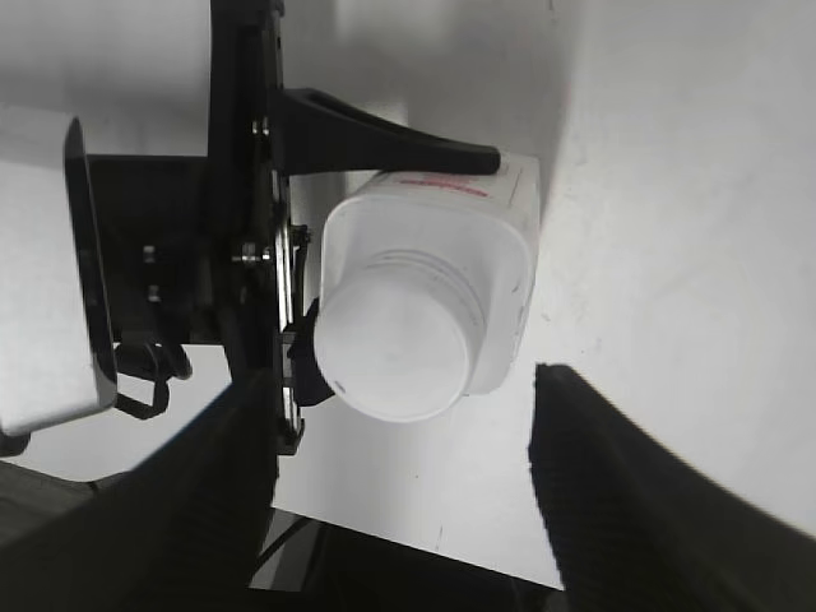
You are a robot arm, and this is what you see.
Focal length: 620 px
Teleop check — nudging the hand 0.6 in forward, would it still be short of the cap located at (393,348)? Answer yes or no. yes
